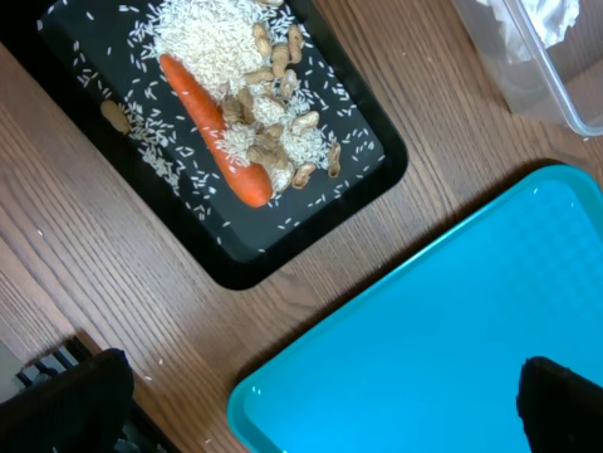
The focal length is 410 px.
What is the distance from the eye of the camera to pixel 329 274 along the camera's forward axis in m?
0.381

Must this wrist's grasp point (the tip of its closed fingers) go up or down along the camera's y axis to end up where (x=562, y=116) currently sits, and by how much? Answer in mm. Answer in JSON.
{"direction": "up", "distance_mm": 109}

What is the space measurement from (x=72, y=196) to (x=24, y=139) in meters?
0.056

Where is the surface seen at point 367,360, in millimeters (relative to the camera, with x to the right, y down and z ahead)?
(66, 133, 403)

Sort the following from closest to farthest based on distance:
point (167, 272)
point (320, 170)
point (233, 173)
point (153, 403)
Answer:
1. point (233, 173)
2. point (320, 170)
3. point (167, 272)
4. point (153, 403)

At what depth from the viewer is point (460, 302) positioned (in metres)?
0.388

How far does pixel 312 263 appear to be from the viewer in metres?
0.377

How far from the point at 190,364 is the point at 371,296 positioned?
187mm

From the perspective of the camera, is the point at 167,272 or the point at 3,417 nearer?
the point at 3,417

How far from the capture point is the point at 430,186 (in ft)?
1.181

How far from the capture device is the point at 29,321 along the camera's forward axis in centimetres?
38.4

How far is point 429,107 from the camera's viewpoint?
34.1cm

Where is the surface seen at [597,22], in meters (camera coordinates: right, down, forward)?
(0.248, -0.172, 0.324)

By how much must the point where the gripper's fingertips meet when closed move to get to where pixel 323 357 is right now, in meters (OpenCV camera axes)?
(0.017, 0.095, 0.307)

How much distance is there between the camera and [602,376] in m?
0.415

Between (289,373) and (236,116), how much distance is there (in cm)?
24.8

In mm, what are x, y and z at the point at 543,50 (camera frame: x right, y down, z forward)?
(145, -105, 234)

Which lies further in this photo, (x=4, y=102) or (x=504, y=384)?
(x=504, y=384)

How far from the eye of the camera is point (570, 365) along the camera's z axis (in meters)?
0.410

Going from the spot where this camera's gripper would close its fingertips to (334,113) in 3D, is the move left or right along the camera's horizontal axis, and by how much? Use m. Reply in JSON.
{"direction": "right", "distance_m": 0.023}

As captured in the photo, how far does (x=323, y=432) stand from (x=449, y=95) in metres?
0.354

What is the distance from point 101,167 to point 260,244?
14.7cm

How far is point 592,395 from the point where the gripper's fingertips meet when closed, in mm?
54

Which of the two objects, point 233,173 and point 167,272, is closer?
point 233,173

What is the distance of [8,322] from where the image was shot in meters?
0.384

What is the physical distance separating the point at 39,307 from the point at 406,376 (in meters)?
0.354

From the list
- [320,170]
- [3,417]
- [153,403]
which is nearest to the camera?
[3,417]
